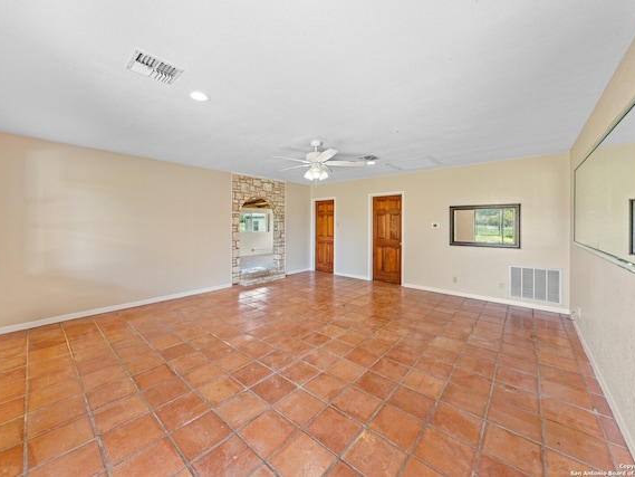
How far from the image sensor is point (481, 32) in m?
1.63

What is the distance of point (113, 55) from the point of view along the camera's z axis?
178cm

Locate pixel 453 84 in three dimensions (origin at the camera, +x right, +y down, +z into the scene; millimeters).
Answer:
(1112, -1261, 2197)

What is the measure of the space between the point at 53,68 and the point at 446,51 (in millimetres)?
2851

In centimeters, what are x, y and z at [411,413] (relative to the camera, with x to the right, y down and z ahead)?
(68, 128, 195)

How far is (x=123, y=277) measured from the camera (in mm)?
4197

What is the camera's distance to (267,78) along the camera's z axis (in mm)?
2076

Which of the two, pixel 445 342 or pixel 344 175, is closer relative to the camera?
pixel 445 342

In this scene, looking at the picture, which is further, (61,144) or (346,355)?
(61,144)

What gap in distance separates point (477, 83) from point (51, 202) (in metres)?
5.21

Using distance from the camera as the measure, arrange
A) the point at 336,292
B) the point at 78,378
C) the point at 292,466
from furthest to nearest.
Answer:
1. the point at 336,292
2. the point at 78,378
3. the point at 292,466

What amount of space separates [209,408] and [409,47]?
290cm

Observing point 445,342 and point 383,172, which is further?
point 383,172

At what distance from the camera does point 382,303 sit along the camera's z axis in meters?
4.63

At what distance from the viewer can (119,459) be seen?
1512 millimetres

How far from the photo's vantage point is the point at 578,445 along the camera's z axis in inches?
67.0

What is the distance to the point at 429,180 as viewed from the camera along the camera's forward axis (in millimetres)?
5482

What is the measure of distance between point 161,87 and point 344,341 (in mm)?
3118

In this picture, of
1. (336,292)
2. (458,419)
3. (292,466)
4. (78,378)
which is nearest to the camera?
(292,466)

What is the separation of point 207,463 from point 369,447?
975 mm

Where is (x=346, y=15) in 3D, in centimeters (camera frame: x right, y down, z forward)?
(16, -124, 147)

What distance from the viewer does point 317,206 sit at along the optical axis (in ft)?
24.9

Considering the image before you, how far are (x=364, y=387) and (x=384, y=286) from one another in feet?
12.4
